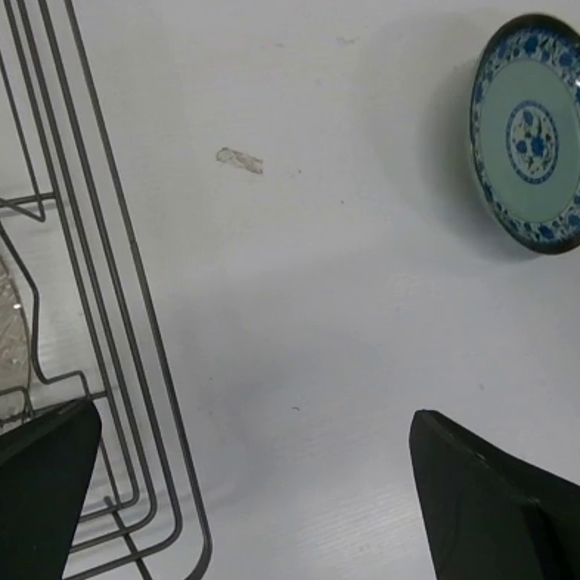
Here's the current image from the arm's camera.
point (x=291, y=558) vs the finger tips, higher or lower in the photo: Lower.
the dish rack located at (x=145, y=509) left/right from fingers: 7.0 centimetres to the left.
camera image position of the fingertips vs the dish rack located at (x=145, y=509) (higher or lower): Higher.
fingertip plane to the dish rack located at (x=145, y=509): 6.2 centimetres.
